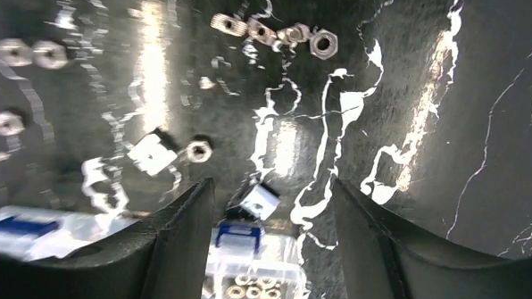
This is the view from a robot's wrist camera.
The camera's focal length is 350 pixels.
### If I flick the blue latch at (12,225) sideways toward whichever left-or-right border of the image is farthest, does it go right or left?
Right.

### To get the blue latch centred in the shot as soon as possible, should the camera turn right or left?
Left.

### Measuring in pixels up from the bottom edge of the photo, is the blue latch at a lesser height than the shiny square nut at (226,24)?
Yes.

